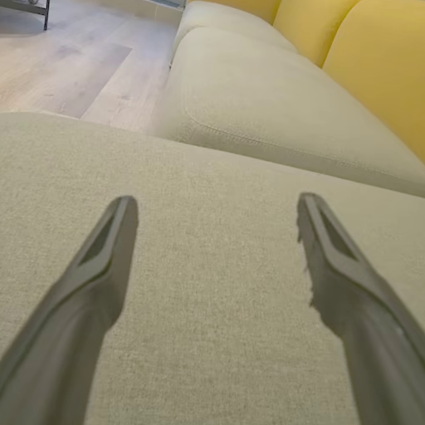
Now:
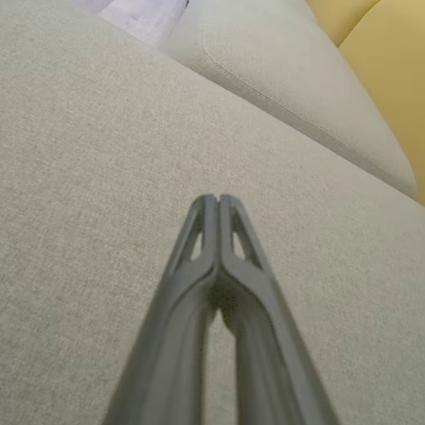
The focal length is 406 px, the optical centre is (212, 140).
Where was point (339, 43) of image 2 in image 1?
[321, 64]
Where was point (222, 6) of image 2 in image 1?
[199, 67]
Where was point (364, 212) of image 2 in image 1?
[376, 234]
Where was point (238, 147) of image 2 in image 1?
[233, 208]
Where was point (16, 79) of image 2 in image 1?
[10, 211]
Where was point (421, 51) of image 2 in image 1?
[401, 50]
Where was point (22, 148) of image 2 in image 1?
[25, 277]
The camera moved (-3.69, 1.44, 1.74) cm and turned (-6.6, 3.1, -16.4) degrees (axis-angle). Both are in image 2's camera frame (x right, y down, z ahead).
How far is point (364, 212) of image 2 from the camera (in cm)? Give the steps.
Match in image 1: (376, 234)
Lens distortion: small
With the camera's turn undone = (376, 234) rotated by (6.6, -3.1, 16.4) degrees = (322, 222)
Shift in x = 322 − 364 = -42 px
Pixels from centre = 322 − 212 = 110 px
Depth = (focal length × move right − pixels from centre × move ahead) / shift = (406 × (-3.69) − 110 × 1.74) / (-42) = (-1498.14 − 191.4) / (-42) = -1689.54 / (-42) = 40.2 cm
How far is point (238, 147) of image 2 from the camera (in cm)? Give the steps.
Match in image 1: (233, 208)
Lens distortion: small
With the camera's turn undone = (233, 208) rotated by (6.6, -3.1, 16.4) degrees = (198, 161)
Shift in x = 198 − 238 = -40 px
Pixels from centre = 198 − 212 = -14 px
Depth = (focal length × move right − pixels from centre × move ahead) / shift = (406 × (-3.69) − (-14) × 1.74) / (-40) = (-1498.14 − (-24.36)) / (-40) = -1473.78 / (-40) = 36.8 cm
